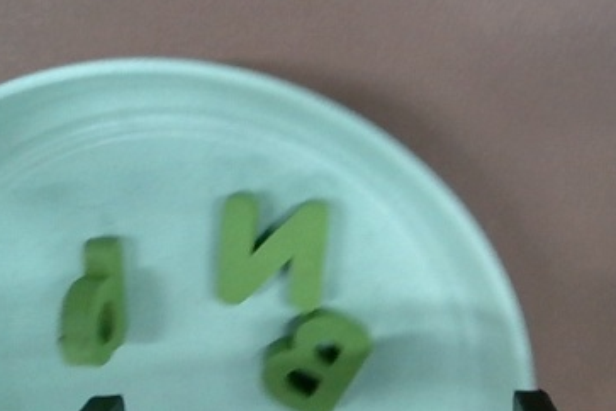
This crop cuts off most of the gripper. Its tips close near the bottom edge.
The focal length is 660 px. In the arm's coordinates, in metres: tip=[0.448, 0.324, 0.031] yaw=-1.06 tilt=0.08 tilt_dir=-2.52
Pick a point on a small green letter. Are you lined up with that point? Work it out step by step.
Small green letter: at (311, 365)
Spot straight below the gripper: (325, 354)
Error right in the picture ≈ -0.004 m
Error up in the picture ≈ -0.003 m
Picture right, in the arm's axes = (cos(yaw), sin(yaw)) = (cos(-1.06), sin(-1.06)) = (0.489, -0.872)
Picture up, in the arm's axes = (-sin(yaw), cos(yaw)) = (0.872, 0.489)
Move = error right * picture right + error up * picture up = -0.004 * (0.489, -0.872) + (-0.003) * (0.872, 0.489) = (-0.005, 0.002) m
Target = tip + move = (0.448, 0.324) + (-0.005, 0.002) = (0.443, 0.326) m
Length of the move = sqrt((-0.005)^2 + 0.002^2) = 0.005 m
Lined up (within 0.02 m)? 0.005 < 0.02, so yes
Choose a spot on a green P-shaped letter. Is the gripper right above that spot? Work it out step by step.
Green P-shaped letter: at (95, 313)
Spot straight below the gripper: (325, 354)
Error right in the picture ≈ -0.059 m
Error up in the picture ≈ 0.019 m
Picture right, in the arm's axes = (cos(yaw), sin(yaw)) = (cos(-1.06), sin(-1.06)) = (0.489, -0.872)
Picture up, in the arm's axes = (-sin(yaw), cos(yaw)) = (0.872, 0.489)
Move = error right * picture right + error up * picture up = -0.059 * (0.489, -0.872) + 0.019 * (0.872, 0.489) = (-0.012, 0.061) m
Target = tip + move = (0.448, 0.324) + (-0.012, 0.061) = (0.436, 0.385) m
Length of the move = sqrt((-0.012)^2 + 0.061^2) = 0.062 m
Lined up (within 0.02 m)? 0.062 >= 0.02, so no
